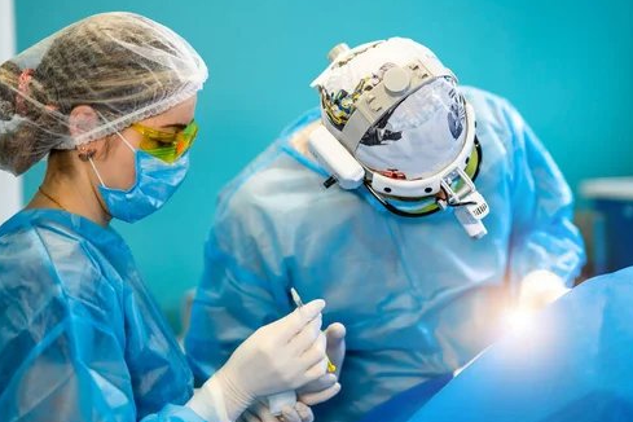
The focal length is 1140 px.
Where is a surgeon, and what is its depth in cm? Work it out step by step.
Pixel: (388, 229)
Opposite edges: (190, 354), (532, 136)
Size in the image = sqrt((532 - 190)^2 + (354 - 136)^2) = 406 px
Real size ≈ 53.8 cm
Depth = focal length * real size / size in the image = 1140 * 53.8 / 406 = 151.1 cm
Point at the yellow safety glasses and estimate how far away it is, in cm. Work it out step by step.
Pixel: (166, 141)
Opposite edges: (141, 141), (193, 141)
Size in the image = 193 - 141 = 52 px
Real size ≈ 6.0 cm
Depth = focal length * real size / size in the image = 1140 * 6.0 / 52 = 131.5 cm
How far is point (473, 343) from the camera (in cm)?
153.4
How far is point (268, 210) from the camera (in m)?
1.49
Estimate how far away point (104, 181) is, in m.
1.29
